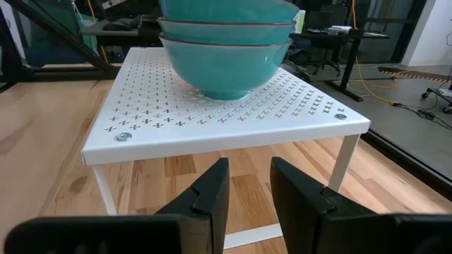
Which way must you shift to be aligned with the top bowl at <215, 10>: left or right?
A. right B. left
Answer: B
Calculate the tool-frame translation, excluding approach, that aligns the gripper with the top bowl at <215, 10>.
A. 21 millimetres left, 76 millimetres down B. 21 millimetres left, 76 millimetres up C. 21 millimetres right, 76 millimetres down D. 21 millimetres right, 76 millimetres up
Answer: B
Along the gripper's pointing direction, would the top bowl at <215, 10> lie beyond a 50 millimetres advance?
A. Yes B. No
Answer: A
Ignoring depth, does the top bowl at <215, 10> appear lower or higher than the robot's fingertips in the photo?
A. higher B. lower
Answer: A
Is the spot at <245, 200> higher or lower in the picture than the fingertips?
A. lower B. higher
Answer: A
